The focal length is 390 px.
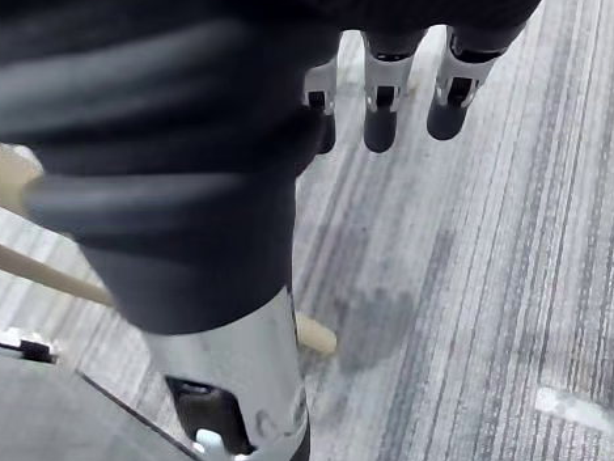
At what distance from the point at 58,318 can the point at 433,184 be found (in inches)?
27.40

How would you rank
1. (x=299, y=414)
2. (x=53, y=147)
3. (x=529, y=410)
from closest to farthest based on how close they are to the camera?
(x=53, y=147) < (x=299, y=414) < (x=529, y=410)

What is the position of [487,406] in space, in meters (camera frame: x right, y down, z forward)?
(0.148, 0.144, 0.322)

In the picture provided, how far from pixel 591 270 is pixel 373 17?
34.5cm

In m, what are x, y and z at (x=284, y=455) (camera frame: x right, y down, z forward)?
(-0.004, 0.042, 0.076)

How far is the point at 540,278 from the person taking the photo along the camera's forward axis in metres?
0.338

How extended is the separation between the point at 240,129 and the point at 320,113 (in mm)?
17

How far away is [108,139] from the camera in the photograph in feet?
0.155

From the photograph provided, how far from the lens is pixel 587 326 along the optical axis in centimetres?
30.7

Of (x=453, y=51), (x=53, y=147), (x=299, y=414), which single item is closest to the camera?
(x=53, y=147)

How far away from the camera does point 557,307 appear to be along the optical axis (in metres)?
0.322

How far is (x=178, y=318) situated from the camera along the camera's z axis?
0.192 ft

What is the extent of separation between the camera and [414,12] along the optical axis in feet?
0.226

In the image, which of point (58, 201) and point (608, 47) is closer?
point (58, 201)

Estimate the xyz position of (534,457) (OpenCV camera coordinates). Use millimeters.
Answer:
(170, 169, 292)

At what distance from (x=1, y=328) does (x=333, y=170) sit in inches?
30.92

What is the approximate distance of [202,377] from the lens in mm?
63

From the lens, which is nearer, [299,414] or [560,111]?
[299,414]

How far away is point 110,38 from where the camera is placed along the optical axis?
0.042 m

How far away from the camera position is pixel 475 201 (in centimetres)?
39.7

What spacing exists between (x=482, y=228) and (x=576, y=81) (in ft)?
0.602

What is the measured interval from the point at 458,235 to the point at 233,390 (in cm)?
36.7

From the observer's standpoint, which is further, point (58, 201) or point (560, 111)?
point (560, 111)
